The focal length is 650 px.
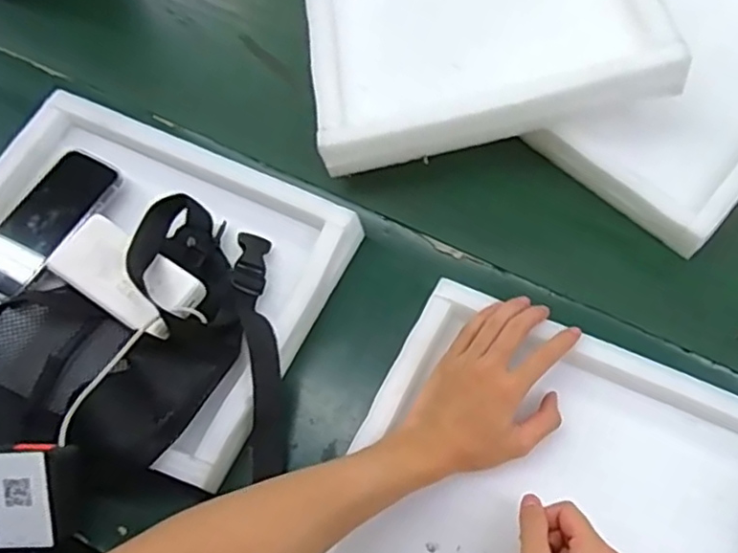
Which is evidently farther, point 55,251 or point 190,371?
point 55,251

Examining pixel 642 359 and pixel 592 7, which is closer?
pixel 642 359

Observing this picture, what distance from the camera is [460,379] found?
529 millimetres

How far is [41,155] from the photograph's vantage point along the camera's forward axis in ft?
2.307

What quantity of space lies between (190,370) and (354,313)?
0.159 meters

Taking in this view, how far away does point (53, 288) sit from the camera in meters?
0.647

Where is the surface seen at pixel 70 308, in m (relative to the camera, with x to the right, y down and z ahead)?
(-0.277, 0.034, 0.638)

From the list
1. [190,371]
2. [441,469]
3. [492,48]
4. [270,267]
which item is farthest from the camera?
[492,48]

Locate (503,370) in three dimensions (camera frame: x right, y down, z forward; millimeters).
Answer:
(113, 80, 526)

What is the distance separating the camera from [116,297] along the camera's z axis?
61.0 cm

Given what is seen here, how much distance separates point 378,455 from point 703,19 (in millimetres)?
696

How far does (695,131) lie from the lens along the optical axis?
864 mm

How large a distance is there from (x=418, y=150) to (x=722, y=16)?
1.517 ft

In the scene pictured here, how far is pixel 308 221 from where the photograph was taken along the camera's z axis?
0.635 metres

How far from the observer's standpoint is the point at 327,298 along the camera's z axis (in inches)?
25.25

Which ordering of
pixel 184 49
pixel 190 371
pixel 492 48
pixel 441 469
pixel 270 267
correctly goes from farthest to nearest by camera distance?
pixel 184 49
pixel 492 48
pixel 270 267
pixel 190 371
pixel 441 469

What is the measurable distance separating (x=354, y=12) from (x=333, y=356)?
0.394 metres

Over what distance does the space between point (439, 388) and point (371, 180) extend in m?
0.273

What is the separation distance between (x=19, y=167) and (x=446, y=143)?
0.422 meters

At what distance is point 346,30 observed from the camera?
0.749 m

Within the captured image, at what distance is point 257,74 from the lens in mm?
829

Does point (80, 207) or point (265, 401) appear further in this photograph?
point (80, 207)

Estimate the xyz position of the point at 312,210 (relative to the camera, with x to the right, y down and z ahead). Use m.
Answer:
(-0.051, -0.060, 0.635)
